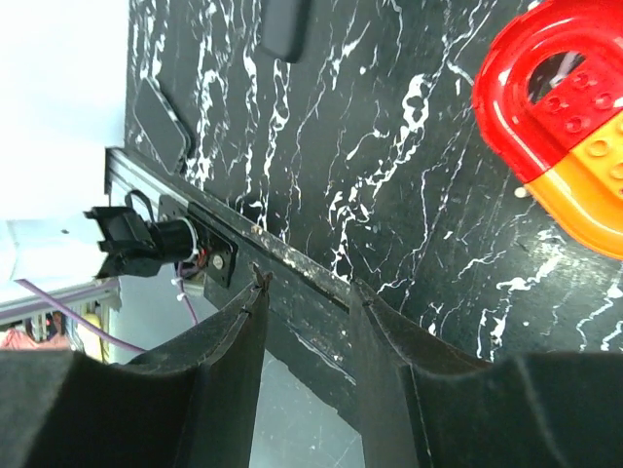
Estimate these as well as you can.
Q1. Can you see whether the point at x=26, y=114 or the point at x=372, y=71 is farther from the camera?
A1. The point at x=26, y=114

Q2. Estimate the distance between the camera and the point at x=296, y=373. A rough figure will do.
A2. 46 centimeters

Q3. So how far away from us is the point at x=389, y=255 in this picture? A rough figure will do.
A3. 35 centimeters

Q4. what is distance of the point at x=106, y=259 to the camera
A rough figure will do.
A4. 44 centimeters

